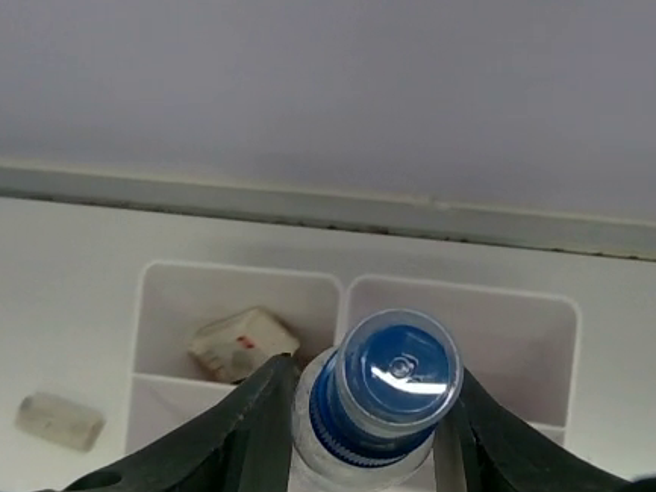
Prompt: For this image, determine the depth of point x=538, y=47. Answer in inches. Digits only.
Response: 12.2

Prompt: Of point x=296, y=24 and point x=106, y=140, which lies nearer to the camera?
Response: point x=296, y=24

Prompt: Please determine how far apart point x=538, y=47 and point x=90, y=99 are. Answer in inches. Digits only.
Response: 12.0

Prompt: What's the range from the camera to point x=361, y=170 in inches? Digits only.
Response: 17.3

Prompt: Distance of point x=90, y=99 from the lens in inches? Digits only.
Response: 17.4

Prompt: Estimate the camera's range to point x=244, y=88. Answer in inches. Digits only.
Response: 15.4

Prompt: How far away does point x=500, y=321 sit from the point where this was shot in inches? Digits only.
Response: 10.2

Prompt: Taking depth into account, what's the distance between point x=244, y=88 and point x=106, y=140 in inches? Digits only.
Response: 5.8

